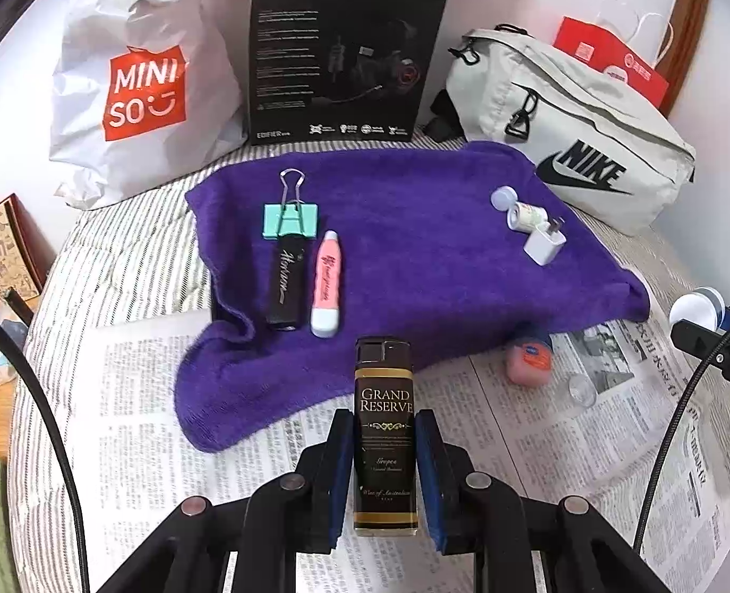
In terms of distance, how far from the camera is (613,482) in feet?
0.47

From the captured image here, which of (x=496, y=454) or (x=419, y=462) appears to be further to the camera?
(x=496, y=454)

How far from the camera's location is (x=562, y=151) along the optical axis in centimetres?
31.3

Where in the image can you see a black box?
(340, 53)

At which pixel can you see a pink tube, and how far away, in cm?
(326, 285), 20.6 cm

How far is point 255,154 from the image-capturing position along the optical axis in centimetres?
34.8

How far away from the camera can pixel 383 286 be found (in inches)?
8.91

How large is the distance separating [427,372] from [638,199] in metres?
0.39

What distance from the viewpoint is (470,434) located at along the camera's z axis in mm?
169

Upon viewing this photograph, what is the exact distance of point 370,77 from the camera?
320 millimetres

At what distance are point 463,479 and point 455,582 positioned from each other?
0.10m

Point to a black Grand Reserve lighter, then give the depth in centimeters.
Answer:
[385,429], 11.0 centimeters

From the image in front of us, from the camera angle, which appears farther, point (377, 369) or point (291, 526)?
point (377, 369)

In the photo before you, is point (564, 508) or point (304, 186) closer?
point (564, 508)

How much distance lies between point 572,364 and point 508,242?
0.13 meters

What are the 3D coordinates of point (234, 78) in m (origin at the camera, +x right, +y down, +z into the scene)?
(-0.144, -0.243, 0.278)

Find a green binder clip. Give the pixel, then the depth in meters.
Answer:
(290, 220), 0.243 meters

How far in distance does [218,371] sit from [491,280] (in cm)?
20.3

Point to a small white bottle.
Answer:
(525,214)

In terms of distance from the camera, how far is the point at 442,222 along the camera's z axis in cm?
28.3

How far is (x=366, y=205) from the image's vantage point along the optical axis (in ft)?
0.94

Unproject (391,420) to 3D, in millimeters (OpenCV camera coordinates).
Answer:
(9, 45, 112)

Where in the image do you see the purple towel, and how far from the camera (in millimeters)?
(415, 244), 258 millimeters
